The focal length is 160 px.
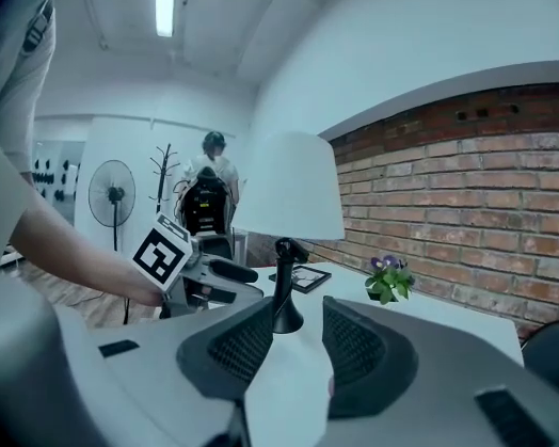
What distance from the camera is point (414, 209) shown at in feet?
1.506

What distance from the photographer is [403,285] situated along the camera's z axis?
25.9 cm

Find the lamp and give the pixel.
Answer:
[285, 198]

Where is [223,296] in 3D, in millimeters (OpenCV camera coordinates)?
(-78, 99, 210)

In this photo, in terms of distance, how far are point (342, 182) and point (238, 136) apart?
2.174 meters

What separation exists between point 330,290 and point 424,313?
286 mm

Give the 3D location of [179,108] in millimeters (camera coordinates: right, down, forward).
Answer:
(-1535, -1671, 1921)

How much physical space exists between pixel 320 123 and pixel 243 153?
1891mm

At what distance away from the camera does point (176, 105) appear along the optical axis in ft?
6.212

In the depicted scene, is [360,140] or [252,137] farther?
[252,137]

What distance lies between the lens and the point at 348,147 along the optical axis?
765 mm

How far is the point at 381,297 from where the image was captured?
275 mm

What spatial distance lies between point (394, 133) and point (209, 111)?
102.82 inches

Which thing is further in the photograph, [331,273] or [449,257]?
[331,273]

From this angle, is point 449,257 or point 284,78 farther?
point 284,78

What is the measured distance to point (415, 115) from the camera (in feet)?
1.397

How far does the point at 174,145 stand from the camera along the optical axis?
196.4 centimetres

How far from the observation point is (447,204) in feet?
1.156
